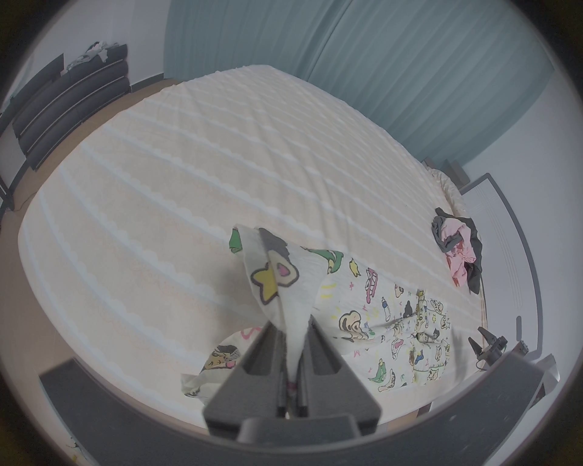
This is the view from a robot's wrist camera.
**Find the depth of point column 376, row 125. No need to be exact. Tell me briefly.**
Roughly 872 millimeters from the viewpoint.

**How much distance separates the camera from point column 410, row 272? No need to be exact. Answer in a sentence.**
Point column 410, row 272 sits about 337 millimeters away.

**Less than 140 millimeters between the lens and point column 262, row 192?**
No

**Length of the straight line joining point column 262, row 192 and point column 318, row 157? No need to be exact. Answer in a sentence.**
That's roughly 206 millimeters.

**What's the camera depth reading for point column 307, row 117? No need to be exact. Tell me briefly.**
Approximately 481 millimeters.

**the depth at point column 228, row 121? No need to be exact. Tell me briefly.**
Roughly 323 millimeters from the viewpoint.

